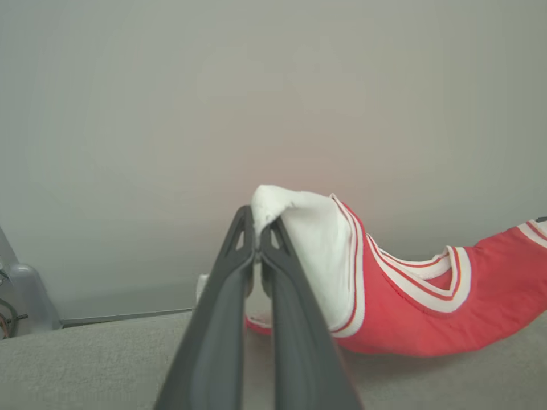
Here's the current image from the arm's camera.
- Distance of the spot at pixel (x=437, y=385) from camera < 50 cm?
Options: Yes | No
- Yes
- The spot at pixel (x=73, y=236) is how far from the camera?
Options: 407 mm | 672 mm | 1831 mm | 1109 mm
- 407 mm
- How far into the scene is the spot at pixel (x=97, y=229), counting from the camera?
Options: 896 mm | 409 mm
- 409 mm
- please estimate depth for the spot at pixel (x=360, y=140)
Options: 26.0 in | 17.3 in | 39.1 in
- 17.3 in
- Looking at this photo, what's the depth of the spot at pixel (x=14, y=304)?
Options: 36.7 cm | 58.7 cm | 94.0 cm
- 58.7 cm
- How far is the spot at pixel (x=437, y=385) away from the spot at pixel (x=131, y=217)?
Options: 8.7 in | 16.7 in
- 16.7 in
